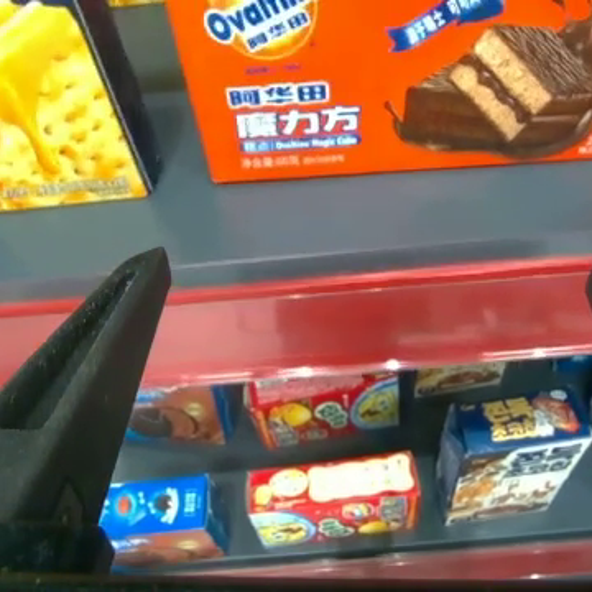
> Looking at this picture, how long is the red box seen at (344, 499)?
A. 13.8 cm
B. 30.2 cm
A
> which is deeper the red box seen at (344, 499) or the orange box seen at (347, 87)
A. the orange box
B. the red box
B
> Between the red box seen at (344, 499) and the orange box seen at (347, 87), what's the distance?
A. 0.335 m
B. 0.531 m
A
